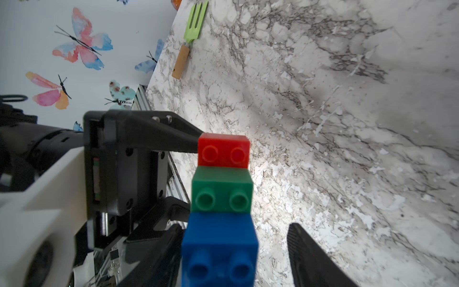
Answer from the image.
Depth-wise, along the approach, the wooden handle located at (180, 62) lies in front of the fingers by 40.2 cm.
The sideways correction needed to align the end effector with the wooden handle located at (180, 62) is 13.4 cm to the left.
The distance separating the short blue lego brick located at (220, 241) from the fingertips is 3.1 cm.
